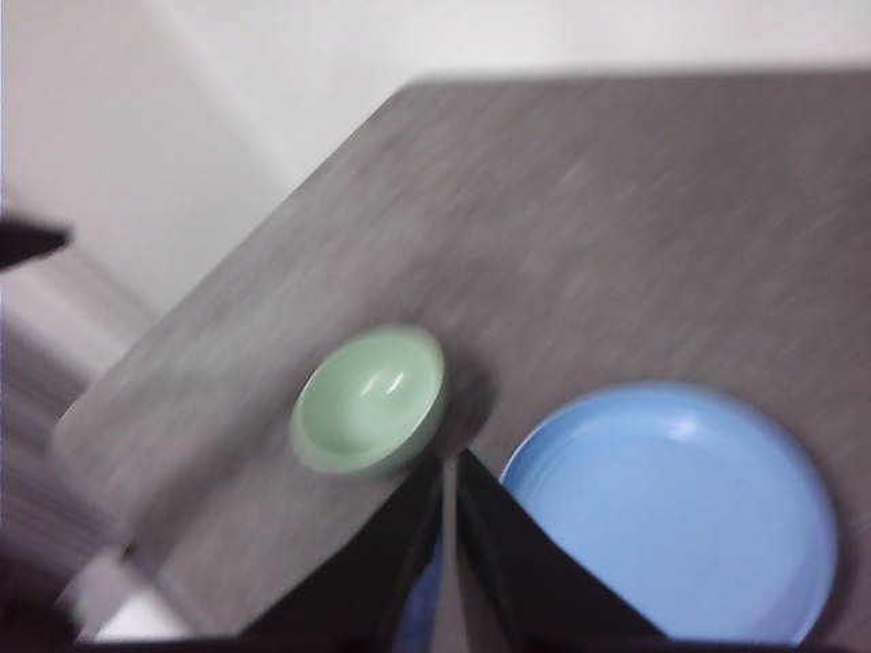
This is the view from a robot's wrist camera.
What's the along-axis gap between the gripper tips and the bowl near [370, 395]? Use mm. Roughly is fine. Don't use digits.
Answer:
Four hundred millimetres
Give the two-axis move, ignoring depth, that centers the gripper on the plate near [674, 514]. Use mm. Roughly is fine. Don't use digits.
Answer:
Right by one hundred forty-eight millimetres and down by one hundred eighty-nine millimetres
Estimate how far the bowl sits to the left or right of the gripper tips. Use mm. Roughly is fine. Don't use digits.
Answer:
Left by seventy millimetres
